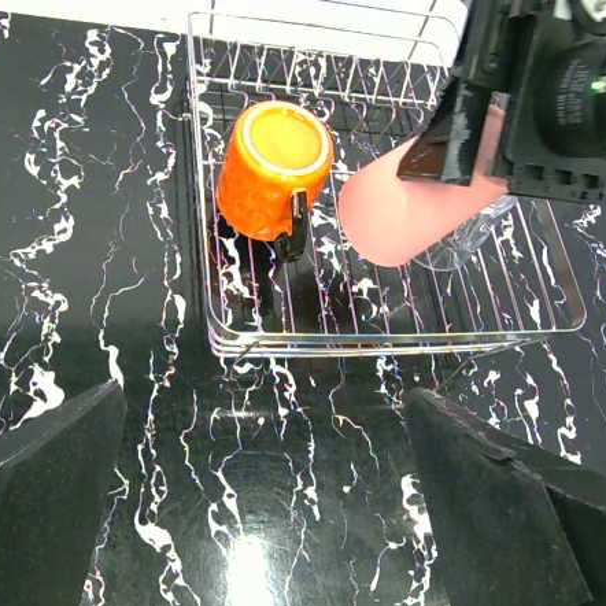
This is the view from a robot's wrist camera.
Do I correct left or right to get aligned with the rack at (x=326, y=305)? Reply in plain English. Right, no doubt.
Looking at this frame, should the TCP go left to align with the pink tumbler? nope
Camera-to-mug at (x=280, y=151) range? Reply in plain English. 16.5 inches from the camera.
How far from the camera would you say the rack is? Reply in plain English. It's roughly 19.9 inches from the lens.
